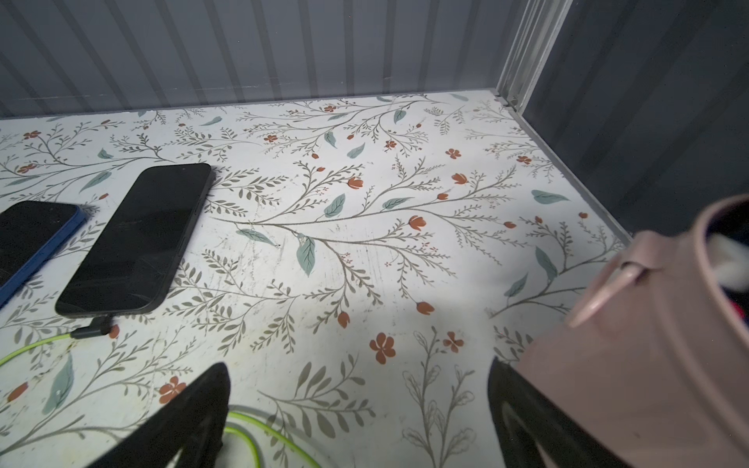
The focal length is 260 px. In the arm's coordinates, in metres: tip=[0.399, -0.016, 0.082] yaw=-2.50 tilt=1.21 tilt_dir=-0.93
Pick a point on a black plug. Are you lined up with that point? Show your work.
Black plug: at (91, 327)
Going straight down, the gripper lands at: (363, 419)
Gap right in the picture ≈ -0.178 m
Gap up in the picture ≈ 0.043 m
Picture right, in the arm's axes = (cos(yaw), sin(yaw)) = (cos(-2.50), sin(-2.50)) = (-0.801, -0.598)
Picture up, in the arm's axes = (-sin(yaw), cos(yaw)) = (0.598, -0.801)
Move = gap right × picture right + gap up × picture up = -0.178 × (-0.801, -0.598) + 0.043 × (0.598, -0.801) = (0.168, 0.072) m
Goal = tip + move = (0.399, -0.016) + (0.168, 0.072) = (0.567, 0.056) m
Distance to move = √(0.168² + 0.072²) = 0.183 m
Lined up (within 0.02 m)? 0.183 ≥ 0.02, so no
